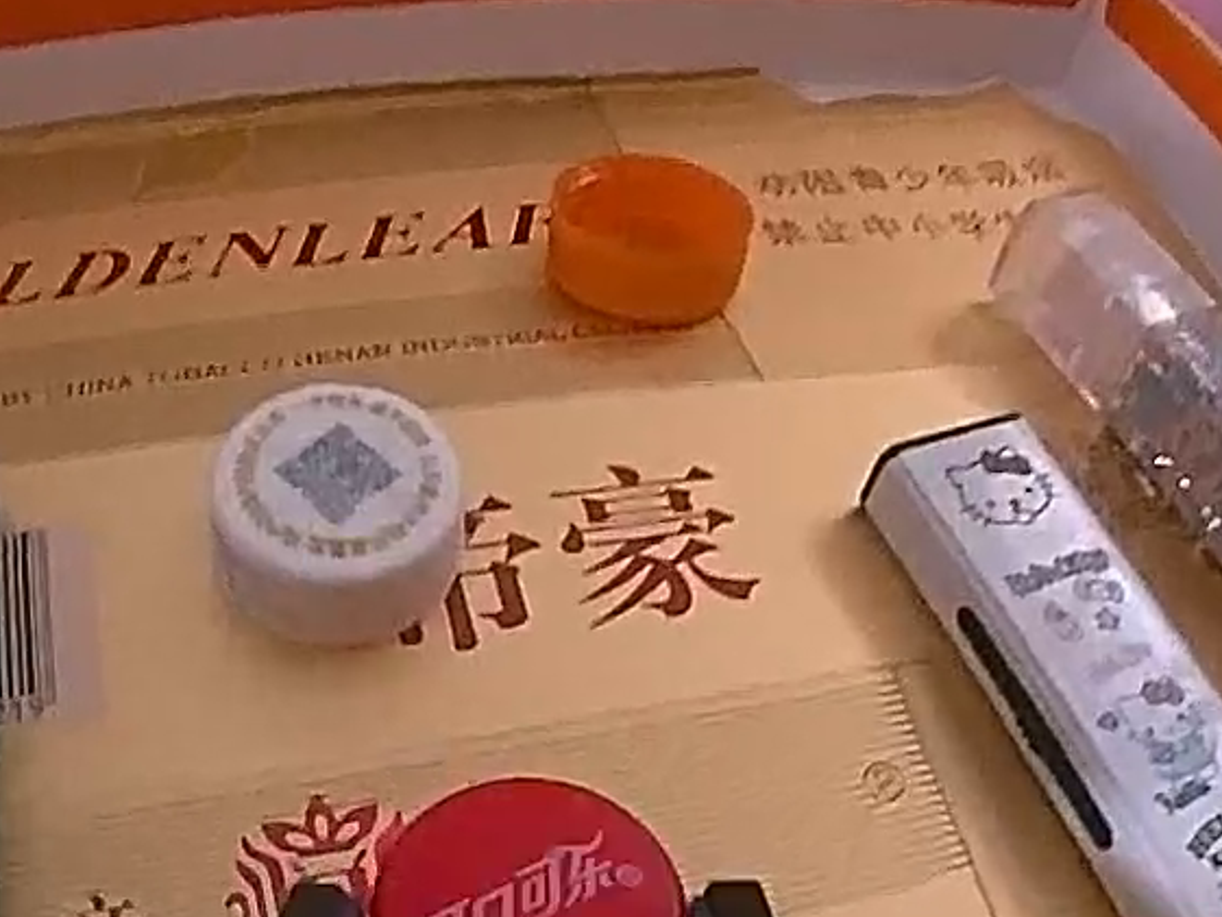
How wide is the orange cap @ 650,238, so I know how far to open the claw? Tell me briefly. roughly 2.9 centimeters
